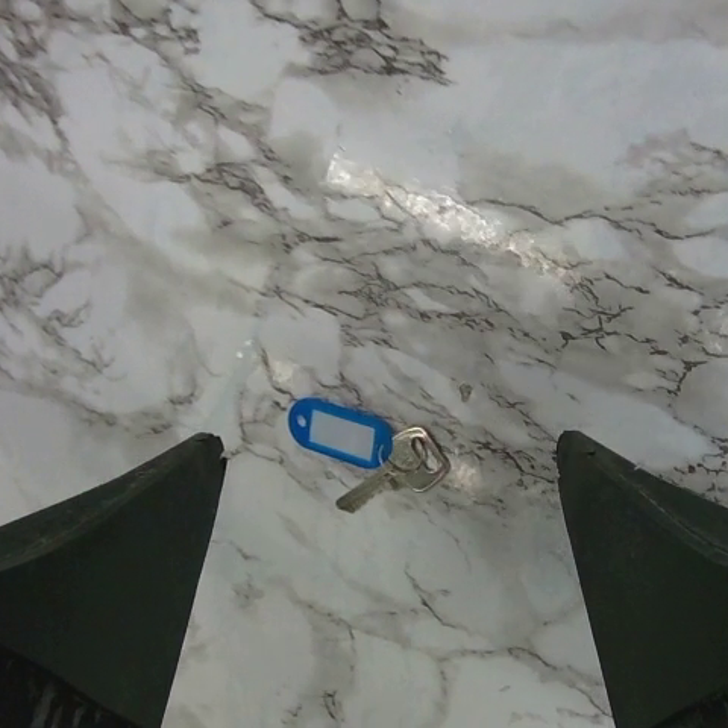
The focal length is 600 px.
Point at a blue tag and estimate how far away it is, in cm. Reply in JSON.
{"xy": [351, 436], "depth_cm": 24.3}
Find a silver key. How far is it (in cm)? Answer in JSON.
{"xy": [417, 463], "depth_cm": 23.7}
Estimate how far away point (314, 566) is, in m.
0.257
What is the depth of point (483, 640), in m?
0.231
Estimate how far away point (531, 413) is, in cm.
22.0
